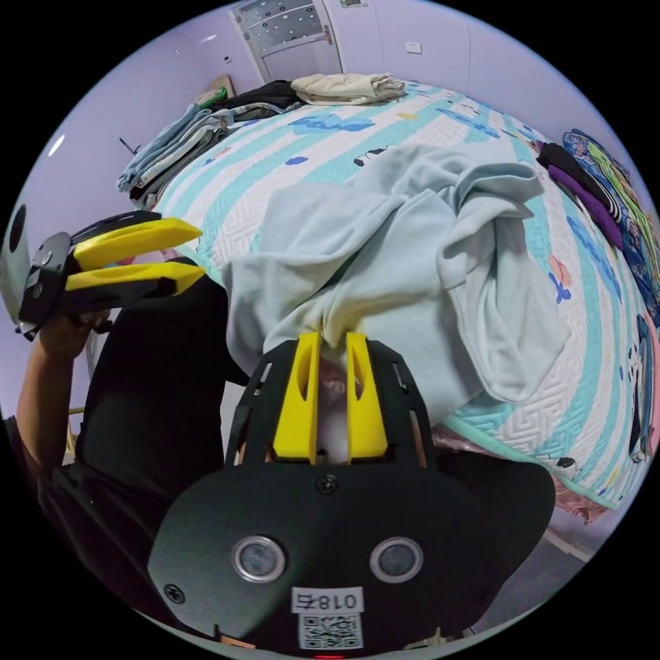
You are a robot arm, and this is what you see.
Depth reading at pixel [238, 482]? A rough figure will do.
43 mm or so.

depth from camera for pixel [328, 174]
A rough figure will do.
About 216 mm from the camera.

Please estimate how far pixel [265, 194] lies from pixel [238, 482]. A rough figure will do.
Straight line: 325 mm.

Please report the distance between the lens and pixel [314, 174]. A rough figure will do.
Maybe 221 mm.

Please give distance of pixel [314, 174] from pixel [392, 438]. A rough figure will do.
The distance is about 318 mm.

